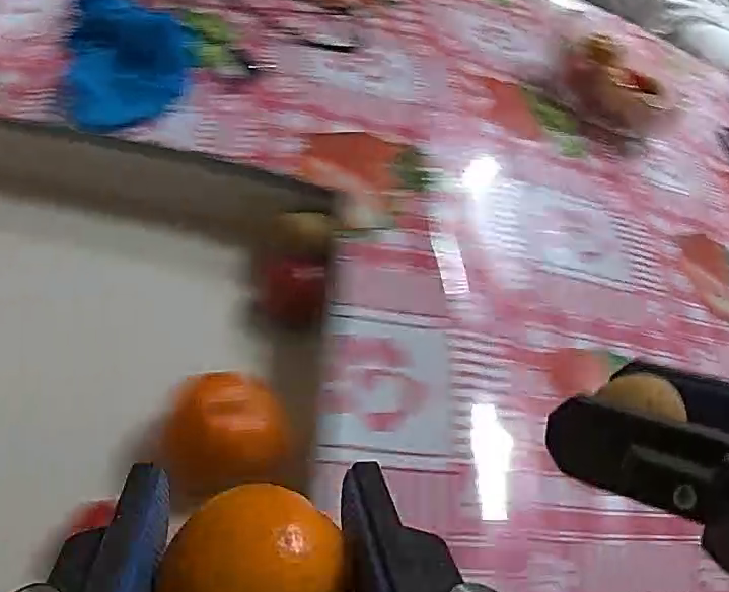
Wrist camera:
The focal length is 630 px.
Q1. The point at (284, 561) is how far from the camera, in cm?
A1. ~10.1 cm.

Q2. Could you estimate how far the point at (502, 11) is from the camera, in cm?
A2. ~54.9 cm.

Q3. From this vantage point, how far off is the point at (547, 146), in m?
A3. ~0.403 m.

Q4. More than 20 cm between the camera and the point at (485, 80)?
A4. Yes.

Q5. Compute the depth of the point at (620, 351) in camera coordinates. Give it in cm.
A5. ~30.0 cm.

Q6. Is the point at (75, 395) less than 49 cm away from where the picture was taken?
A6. Yes.

